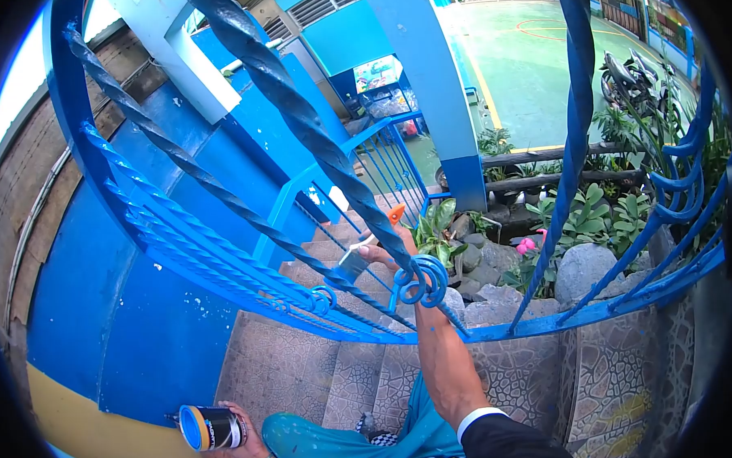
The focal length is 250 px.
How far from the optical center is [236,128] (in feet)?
6.454

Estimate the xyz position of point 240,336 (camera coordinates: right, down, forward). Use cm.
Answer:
(-106.3, 91.9, 179.1)

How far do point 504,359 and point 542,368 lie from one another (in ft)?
0.408

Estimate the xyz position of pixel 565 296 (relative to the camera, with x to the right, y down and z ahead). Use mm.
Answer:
(595, 205, 545)

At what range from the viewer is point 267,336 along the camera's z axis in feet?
5.441

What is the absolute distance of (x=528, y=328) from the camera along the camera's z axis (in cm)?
44.9

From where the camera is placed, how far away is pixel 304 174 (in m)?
0.807

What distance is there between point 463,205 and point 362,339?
5.853 ft

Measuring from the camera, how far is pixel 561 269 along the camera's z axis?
607mm

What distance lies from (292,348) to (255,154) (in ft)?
5.987

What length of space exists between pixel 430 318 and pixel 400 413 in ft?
2.088

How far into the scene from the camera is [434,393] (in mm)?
350

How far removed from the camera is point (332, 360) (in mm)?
1325

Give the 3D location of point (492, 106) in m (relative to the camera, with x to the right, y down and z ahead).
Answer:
(2.228, -2.129, 3.559)

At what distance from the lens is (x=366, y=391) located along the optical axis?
986 millimetres

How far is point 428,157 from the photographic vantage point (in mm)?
3271
